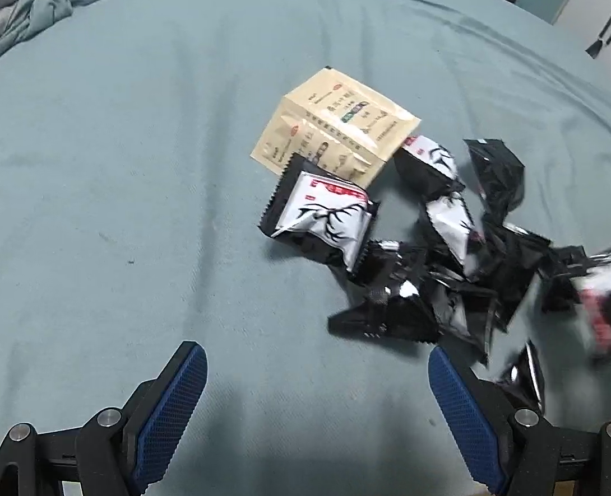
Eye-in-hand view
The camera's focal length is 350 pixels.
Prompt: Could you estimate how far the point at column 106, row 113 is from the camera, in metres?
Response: 0.228 m

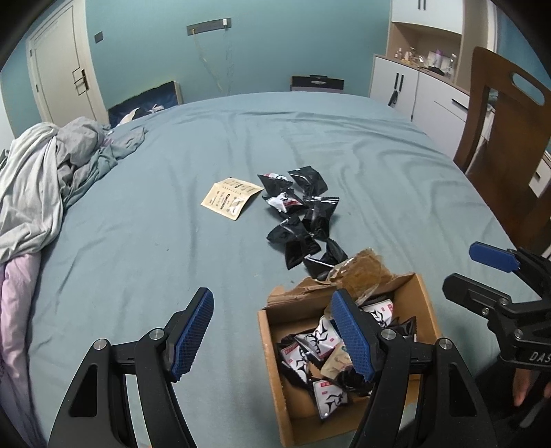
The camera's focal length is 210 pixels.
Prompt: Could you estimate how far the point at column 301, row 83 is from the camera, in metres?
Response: 1.338 m

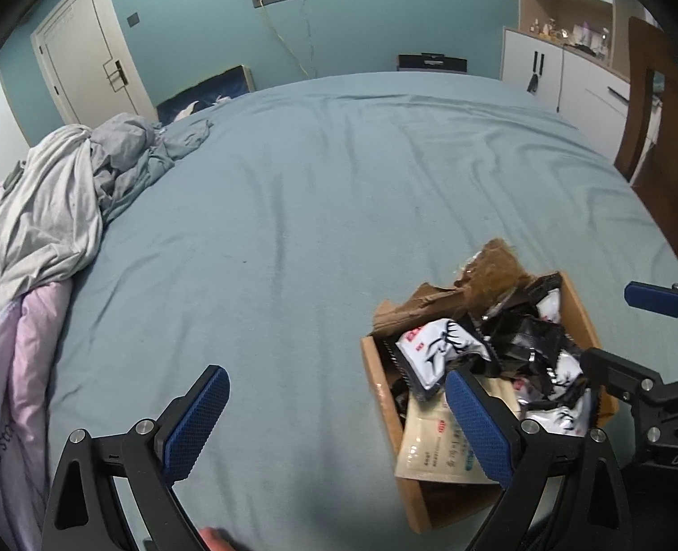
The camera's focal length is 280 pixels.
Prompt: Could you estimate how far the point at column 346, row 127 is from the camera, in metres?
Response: 0.478 m

